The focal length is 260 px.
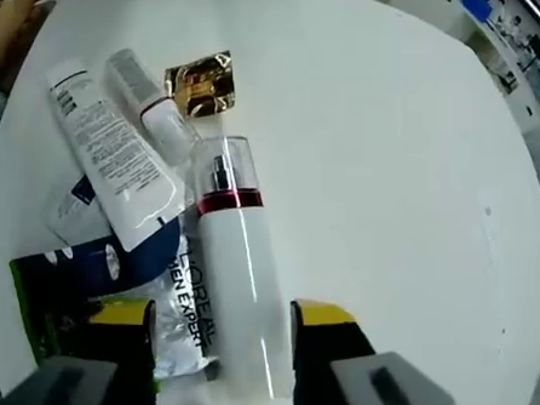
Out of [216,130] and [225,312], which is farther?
[216,130]

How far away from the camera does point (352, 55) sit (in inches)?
10.95

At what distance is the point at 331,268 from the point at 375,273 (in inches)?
1.72

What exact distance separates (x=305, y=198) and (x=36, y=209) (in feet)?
0.696

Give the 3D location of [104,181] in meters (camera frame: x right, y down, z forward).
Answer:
(-0.106, -0.013, 0.140)

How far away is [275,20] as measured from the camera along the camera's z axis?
0.267 meters

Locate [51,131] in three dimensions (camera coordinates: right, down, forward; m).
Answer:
(-0.187, -0.061, 0.154)

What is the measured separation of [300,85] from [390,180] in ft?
0.412

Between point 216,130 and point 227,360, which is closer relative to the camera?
point 227,360

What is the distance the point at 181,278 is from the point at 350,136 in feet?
0.617

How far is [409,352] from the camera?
178mm

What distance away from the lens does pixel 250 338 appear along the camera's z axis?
0.127 m

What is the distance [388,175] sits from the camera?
225 mm

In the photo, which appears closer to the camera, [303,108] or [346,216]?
[346,216]

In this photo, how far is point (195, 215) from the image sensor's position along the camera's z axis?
166 millimetres

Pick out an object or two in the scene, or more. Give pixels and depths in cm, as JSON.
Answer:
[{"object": "green-and-black packet", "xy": [51, 304], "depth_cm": 11.7}, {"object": "dark-lettered sachet", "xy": [185, 304], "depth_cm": 14.6}, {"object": "gold foil packet", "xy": [204, 83], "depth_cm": 18.5}, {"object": "slimmer white bottle", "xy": [145, 98], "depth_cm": 15.6}, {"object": "white desk", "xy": [385, 141], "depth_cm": 23.9}, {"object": "flat white tube", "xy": [109, 153], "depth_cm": 14.4}]

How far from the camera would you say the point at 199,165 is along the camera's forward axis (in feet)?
0.525

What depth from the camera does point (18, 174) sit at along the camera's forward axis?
0.443ft
